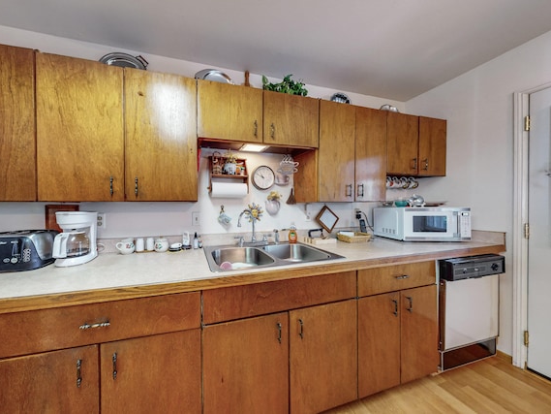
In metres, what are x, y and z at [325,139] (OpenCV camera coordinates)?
(0.40, -0.53, 1.95)

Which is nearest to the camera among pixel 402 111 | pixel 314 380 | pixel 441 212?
pixel 314 380

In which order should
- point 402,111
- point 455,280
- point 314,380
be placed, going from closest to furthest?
1. point 314,380
2. point 455,280
3. point 402,111

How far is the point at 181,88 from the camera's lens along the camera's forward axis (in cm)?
160

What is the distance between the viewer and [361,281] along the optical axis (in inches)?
59.3

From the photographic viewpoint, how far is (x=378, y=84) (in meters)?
2.35

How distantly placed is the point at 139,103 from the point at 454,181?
264 centimetres

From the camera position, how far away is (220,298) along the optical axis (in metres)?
1.25

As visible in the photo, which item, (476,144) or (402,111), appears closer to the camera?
(476,144)

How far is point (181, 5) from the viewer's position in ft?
4.77

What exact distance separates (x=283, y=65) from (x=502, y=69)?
173 cm

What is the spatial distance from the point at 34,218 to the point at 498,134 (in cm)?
340

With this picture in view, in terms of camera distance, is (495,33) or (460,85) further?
(460,85)

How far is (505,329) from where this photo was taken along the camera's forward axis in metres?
1.85

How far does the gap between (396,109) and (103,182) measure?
2698mm

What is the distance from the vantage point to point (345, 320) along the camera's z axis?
1472mm

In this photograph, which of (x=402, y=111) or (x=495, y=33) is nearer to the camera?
(x=495, y=33)

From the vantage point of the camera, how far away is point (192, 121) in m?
1.63

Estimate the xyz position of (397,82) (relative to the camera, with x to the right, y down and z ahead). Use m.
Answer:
(1.17, -1.18, 2.31)

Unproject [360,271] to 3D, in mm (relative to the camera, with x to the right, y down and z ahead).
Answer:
(527, 398, 1504)

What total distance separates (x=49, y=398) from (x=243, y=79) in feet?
7.41

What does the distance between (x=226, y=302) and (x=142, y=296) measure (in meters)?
0.37

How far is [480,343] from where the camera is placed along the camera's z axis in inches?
72.3
